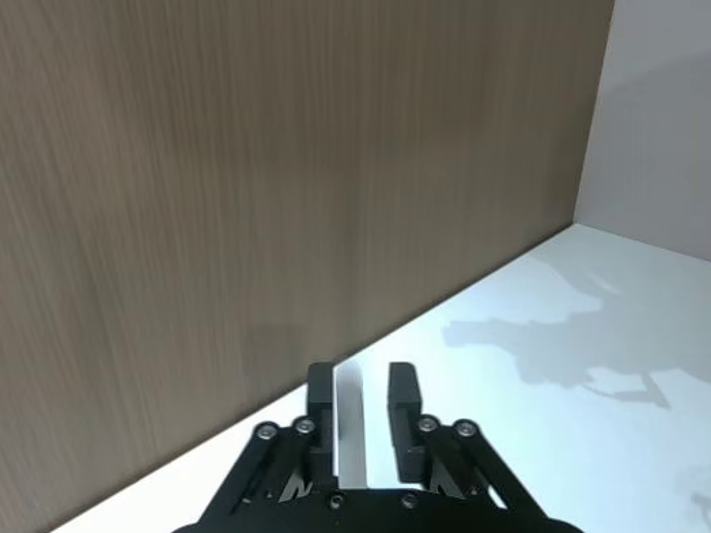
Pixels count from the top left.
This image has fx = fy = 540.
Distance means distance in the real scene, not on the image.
(1) How far off is the spot at pixel <460, 76> from the spot at pixel <388, 0>? Tell me briefly.
Solution: 0.123 m or so.
(2) how far away is the spot at pixel <460, 76> from the camera in this shot
Tell me briefly.
Solution: That's 0.500 m.
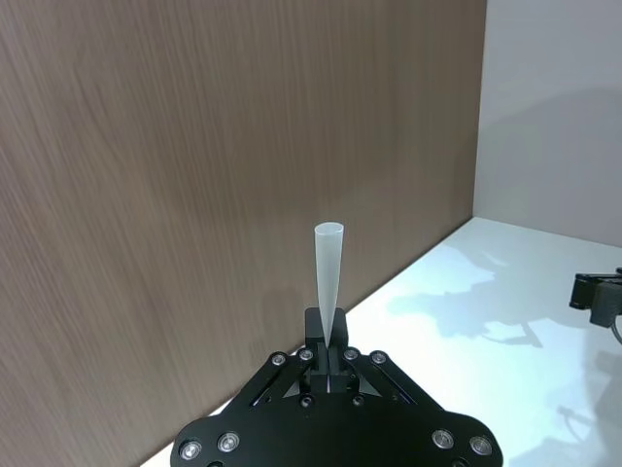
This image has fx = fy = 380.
(3) How far off is the spot at pixel <47, 397> from the spot at pixel <569, 176>? Tell me briefly.
Solution: 0.800 m or so.
(4) how far away is the straw located at <328, 293> from the camera in this shot
Tell me briefly.
Solution: That's 0.160 m.
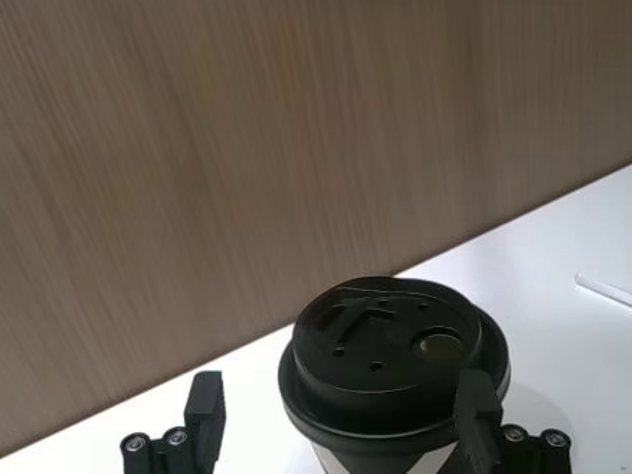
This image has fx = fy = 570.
(5) How far off is the cup located at <386, 347> from the spot at pixel <575, 134>? Tell me briefly.
Solution: 0.380 m or so.
(6) how far away is the cup located at <386, 347> from the camera in this shot
Tell me briefly.
Solution: That's 0.205 m.
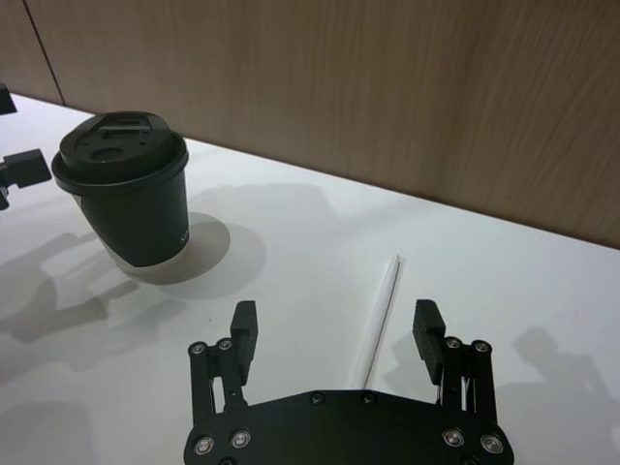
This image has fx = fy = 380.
(7) How far off is the spot at pixel <596, 412> from the straw located at <387, 303>? Tell me briefly.
Solution: 0.146 m or so.
(8) how far away is the straw located at <387, 303> from the camera in this shot
Tell me briefly.
Solution: That's 0.295 m.
